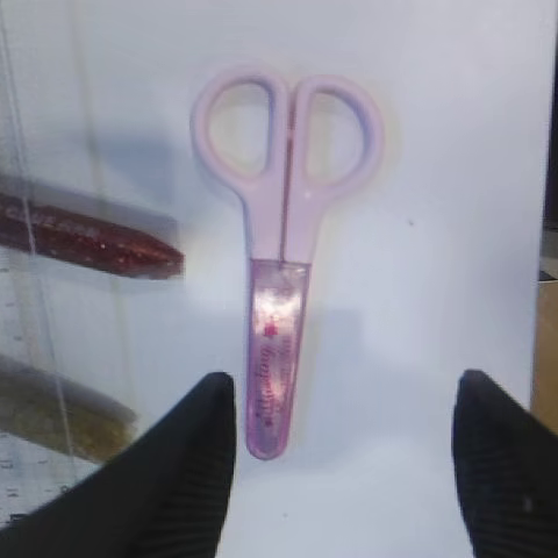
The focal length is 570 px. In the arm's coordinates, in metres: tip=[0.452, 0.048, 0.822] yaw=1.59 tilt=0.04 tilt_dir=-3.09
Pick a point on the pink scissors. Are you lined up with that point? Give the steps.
Pink scissors: pixel (280, 303)
Going straight down, the gripper lands at: (343, 298)
Gap right in the image ≈ -0.019 m
Gap up in the image ≈ 0.001 m
Image right, in the arm's axes = (cos(yaw), sin(yaw)) = (cos(1.59), sin(1.59)) = (-0.019, 1.000)
Image up, in the arm's axes = (-sin(yaw), cos(yaw)) = (-1.000, -0.019)
Move = gap right * image right + gap up * image up = -0.019 * (-0.019, 1.000) + 0.001 * (-1.000, -0.019) = (-0.001, -0.019) m
Target = tip + move = (0.452, 0.048) + (-0.001, -0.019) = (0.451, 0.029) m
Length of the move = sqrt((-0.001)^2 + (-0.019)^2) = 0.019 m
Lined up (within 0.02 m)? 0.019 < 0.02, so yes
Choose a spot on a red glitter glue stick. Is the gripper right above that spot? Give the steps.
Red glitter glue stick: pixel (74, 228)
Going straight down, the gripper lands at: (343, 298)
Gap right in the image ≈ -0.075 m
Gap up in the image ≈ 0.026 m
Image right, in the arm's axes = (cos(yaw), sin(yaw)) = (cos(1.59), sin(1.59)) = (-0.019, 1.000)
Image up, in the arm's axes = (-sin(yaw), cos(yaw)) = (-1.000, -0.019)
Move = gap right * image right + gap up * image up = -0.075 * (-0.019, 1.000) + 0.026 * (-1.000, -0.019) = (-0.025, -0.075) m
Target = tip + move = (0.452, 0.048) + (-0.025, -0.075) = (0.427, -0.027) m
Length of the move = sqrt((-0.025)^2 + (-0.075)^2) = 0.079 m
Lined up (within 0.02 m)? 0.079 >= 0.02, so no
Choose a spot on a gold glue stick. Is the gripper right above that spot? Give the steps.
Gold glue stick: pixel (44, 407)
Going straight down, the gripper lands at: (343, 298)
Gap right in the image ≈ -0.091 m
Gap up in the image ≈ -0.030 m
Image right, in the arm's axes = (cos(yaw), sin(yaw)) = (cos(1.59), sin(1.59)) = (-0.019, 1.000)
Image up, in the arm's axes = (-sin(yaw), cos(yaw)) = (-1.000, -0.019)
Move = gap right * image right + gap up * image up = -0.091 * (-0.019, 1.000) + (-0.030) * (-1.000, -0.019) = (0.032, -0.090) m
Target = tip + move = (0.452, 0.048) + (0.032, -0.090) = (0.484, -0.042) m
Length of the move = sqrt(0.032^2 + (-0.090)^2) = 0.096 m
Lined up (within 0.02 m)? 0.096 >= 0.02, so no
